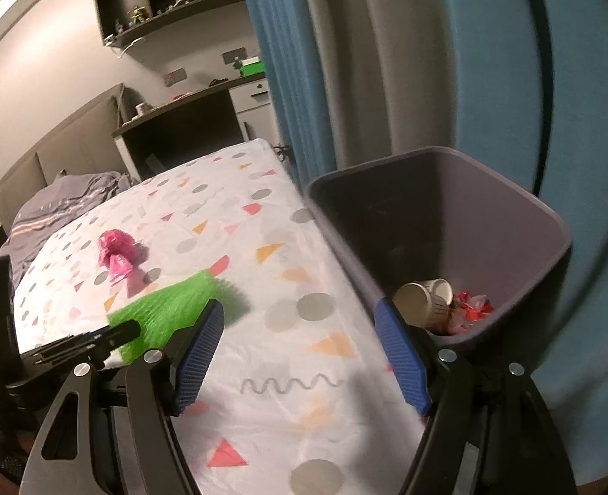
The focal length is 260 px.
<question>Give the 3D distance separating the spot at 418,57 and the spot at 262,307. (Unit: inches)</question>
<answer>Best guess: 14.6 in.</answer>
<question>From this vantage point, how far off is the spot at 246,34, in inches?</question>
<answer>54.2 in from the camera.</answer>
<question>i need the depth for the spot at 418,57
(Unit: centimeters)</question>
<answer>Around 26.4 cm.</answer>
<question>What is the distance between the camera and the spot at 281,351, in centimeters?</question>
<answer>Somewhere near 18.9 cm.</answer>
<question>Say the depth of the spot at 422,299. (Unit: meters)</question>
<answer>It's roughly 0.322 m from the lens.</answer>
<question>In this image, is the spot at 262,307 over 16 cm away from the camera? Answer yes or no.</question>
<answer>yes</answer>
